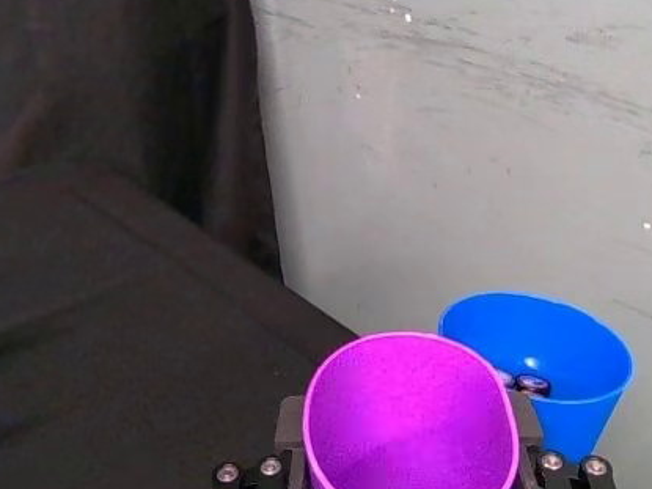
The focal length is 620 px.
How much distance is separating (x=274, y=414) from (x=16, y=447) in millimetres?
161

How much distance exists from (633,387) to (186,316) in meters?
0.45

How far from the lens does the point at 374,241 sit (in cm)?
89.0

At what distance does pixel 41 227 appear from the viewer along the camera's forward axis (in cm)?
65.4

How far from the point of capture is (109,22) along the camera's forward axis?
76.7cm

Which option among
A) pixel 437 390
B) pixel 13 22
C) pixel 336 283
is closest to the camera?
pixel 437 390

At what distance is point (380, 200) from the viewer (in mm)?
846

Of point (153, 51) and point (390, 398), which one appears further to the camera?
point (153, 51)

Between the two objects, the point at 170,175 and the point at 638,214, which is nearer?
the point at 638,214

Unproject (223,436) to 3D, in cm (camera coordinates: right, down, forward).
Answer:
(-6.5, 12.3, 40.6)

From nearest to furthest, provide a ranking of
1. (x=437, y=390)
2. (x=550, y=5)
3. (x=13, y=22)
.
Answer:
(x=437, y=390) → (x=550, y=5) → (x=13, y=22)

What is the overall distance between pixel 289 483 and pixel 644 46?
0.50m

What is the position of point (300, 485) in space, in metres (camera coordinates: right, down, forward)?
(-0.005, 0.054, 0.142)

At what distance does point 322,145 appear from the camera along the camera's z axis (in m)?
0.91

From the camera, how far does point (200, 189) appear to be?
3.054ft

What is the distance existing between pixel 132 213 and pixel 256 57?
0.34 meters

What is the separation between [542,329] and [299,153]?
0.76 m

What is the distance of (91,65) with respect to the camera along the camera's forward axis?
2.558 feet

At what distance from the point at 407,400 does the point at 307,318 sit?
346 millimetres

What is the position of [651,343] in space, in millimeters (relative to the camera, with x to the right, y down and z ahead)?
(318, 97, 590)

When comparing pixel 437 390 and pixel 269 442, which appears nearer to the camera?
pixel 437 390

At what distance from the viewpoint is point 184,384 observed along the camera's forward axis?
0.45 meters

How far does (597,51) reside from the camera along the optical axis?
1.741ft
